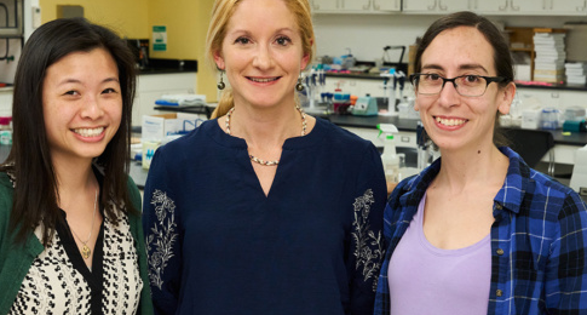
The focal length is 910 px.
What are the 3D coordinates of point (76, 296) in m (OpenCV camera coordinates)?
(-0.40, 0.26, 1.68)

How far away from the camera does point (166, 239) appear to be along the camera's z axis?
1.91 m

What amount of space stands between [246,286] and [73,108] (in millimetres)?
490

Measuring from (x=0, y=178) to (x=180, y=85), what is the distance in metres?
8.38

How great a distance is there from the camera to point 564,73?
876 centimetres

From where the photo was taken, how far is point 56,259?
1698mm

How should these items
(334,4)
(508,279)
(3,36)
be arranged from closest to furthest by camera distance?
1. (508,279)
2. (3,36)
3. (334,4)

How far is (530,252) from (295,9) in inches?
26.5

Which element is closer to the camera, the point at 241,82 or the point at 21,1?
the point at 241,82

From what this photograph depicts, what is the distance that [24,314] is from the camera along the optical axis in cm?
165

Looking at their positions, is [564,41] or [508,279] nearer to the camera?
[508,279]

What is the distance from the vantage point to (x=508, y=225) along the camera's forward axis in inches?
67.6

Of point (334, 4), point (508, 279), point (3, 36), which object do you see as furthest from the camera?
point (334, 4)

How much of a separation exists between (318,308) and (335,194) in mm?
235

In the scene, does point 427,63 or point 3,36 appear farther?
point 3,36

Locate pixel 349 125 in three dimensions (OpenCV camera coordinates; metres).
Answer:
(0.41, -0.24, 6.80)

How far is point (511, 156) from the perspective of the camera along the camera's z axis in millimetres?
1861

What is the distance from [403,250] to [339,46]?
888 cm

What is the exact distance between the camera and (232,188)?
6.14ft

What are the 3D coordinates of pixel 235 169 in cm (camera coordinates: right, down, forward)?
(-12, 2, 189)

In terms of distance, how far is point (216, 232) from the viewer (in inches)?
71.9

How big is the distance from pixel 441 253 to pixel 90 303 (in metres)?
0.67

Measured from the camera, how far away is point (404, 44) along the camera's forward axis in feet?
32.8
